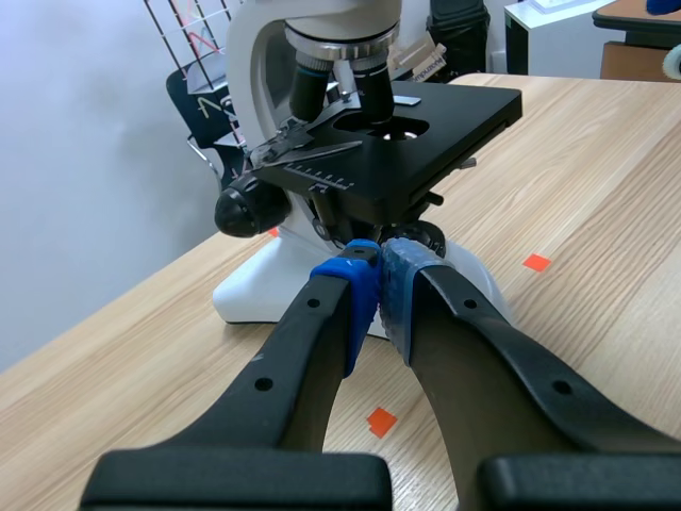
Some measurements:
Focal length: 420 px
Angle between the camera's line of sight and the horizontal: 38 degrees
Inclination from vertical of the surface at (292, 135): 83 degrees
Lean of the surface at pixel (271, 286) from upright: 61 degrees
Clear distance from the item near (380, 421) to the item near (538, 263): 19.5 centimeters
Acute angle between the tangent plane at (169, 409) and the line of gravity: 90 degrees
